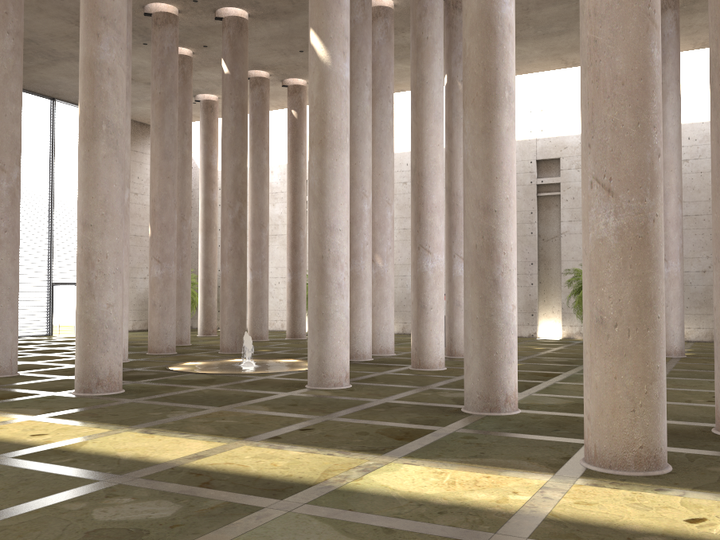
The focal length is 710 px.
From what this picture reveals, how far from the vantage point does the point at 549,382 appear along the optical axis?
45.8 ft

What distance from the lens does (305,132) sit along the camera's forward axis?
2885 centimetres

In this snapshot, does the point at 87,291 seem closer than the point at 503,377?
No

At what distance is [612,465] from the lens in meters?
6.82

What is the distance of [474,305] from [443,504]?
192 inches

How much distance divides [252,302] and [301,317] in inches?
85.1

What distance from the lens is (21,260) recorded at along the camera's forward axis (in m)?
30.3

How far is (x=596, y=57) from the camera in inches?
278

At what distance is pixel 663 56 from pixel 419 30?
8024 mm

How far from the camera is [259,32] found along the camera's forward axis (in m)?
23.6

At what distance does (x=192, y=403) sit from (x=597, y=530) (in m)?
7.70

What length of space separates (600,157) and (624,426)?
2.66 metres

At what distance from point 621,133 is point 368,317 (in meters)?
12.6

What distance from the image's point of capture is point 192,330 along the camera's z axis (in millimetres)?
35403

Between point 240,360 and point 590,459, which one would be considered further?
point 240,360

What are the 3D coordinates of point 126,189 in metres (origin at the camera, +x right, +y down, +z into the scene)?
(-6.16, -2.11, 18.79)

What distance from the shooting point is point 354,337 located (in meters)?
18.9

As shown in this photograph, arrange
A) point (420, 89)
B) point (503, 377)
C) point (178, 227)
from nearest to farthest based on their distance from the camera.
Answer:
1. point (503, 377)
2. point (420, 89)
3. point (178, 227)

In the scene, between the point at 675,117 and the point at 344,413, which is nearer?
the point at 344,413

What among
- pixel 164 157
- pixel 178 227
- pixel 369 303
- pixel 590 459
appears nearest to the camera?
pixel 590 459

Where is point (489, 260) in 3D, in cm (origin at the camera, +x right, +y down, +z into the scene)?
(189, -15, 1029)

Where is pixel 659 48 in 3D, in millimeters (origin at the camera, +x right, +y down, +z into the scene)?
(3022, -2227, 7051)

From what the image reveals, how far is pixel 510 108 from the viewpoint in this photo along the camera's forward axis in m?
10.5
